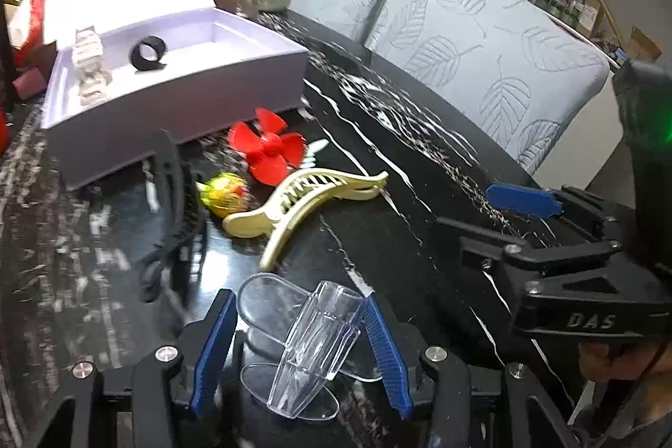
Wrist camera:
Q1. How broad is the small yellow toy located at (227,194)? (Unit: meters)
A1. 0.029 m.

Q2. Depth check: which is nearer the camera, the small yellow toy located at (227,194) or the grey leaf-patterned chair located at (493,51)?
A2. The small yellow toy.

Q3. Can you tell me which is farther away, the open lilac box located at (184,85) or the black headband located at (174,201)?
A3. The open lilac box.

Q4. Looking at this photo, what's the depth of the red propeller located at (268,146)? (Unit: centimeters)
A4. 18.4 cm.

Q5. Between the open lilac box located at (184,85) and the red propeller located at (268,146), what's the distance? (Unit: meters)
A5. 0.080 m.

